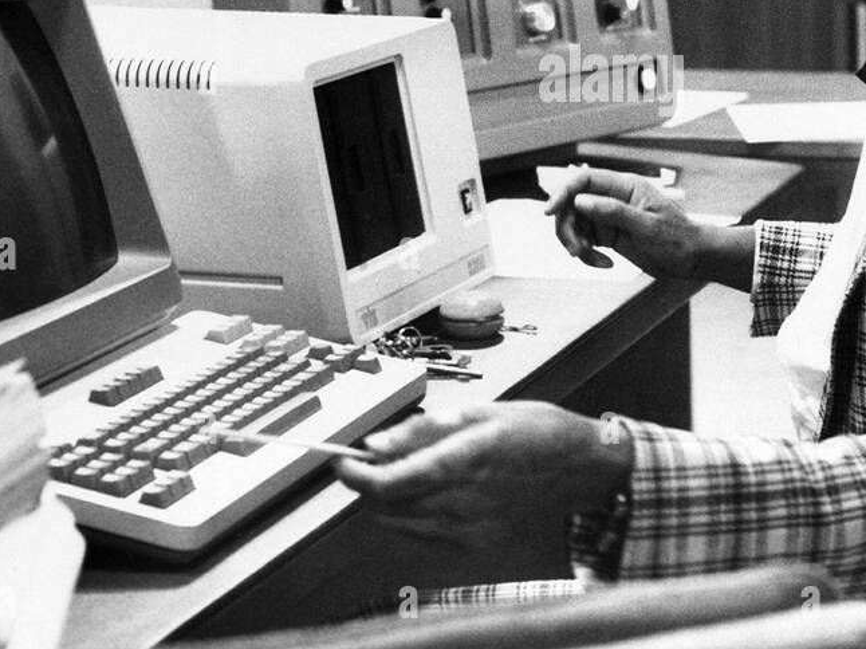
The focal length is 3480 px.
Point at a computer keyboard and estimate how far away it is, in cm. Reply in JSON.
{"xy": [177, 410], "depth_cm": 233.6}
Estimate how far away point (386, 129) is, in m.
2.822
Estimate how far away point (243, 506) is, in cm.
222.4
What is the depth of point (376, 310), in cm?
272.5
